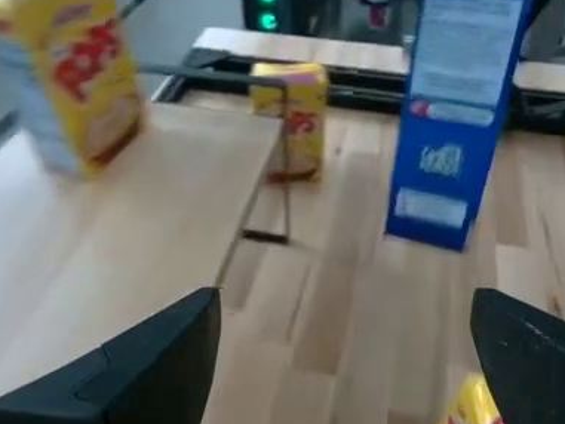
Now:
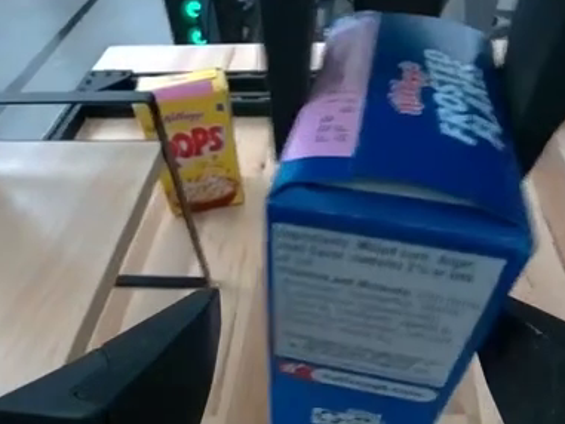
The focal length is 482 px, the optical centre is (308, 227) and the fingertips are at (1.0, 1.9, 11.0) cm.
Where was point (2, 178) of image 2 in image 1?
[164, 132]
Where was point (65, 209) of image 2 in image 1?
[213, 163]
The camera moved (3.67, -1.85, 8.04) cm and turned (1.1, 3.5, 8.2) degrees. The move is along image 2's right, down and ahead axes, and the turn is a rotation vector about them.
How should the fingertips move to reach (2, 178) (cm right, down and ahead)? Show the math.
In image 1: (164, 132)
Lens distortion: small
With the camera's turn undone = (164, 132) rotated by (-1.1, -3.5, -8.2) degrees = (120, 164)
Disparity in x = 120 - 2 = 118 px
Pixels from centre = 120 - 308 = -188 px
Depth = (focal length · move right - pixels from centre · move ahead) / disparity = (482 · 3.67 - (-188) · 8.04) / 118 = (1768.94 - (-1511.52)) / 118 = 3280.46 / 118 = 27.8 cm
Right of the camera ≈ -17.9 cm
Down from the camera ≈ -2.9 cm
From the fingertips = (right, down, depth) - fingertips = (-17.9, -2.9, 27.8) - (1.0, 1.9, 11.0) = (-18.9, -4.8, 16.8) cm
Would the fingertips close on that exact spot? no
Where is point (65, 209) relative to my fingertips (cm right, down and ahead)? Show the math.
In image 1: (213, 163)
Lens distortion: small
With the camera's turn undone = (213, 163) rotated by (-1.1, -3.5, -8.2) degrees = (175, 188)
Disparity in x = 175 - 65 = 110 px
Pixels from centre = 175 - 308 = -133 px
Depth = (focal length · move right - pixels from centre · move ahead) / disparity = (482 · 3.67 - (-133) · 8.04) / 110 = (1768.94 - (-1069.32)) / 110 = 2838.26 / 110 = 25.8 cm
Right of the camera = (x - centre x) · depth / focal length = (65 - 308) · 25.8 / 482 = -13.0 cm
Down from the camera = (y - centre y) · depth / focal length = (209 - 227) · 25.8 / 482 = -1.0 cm
From the fingertips = (right, down, depth) - fingertips = (-13.0, -1.0, 25.8) - (1.0, 1.9, 11.0) = (-14.0, -2.9, 14.8) cm
Would the fingertips close on that exact spot? no
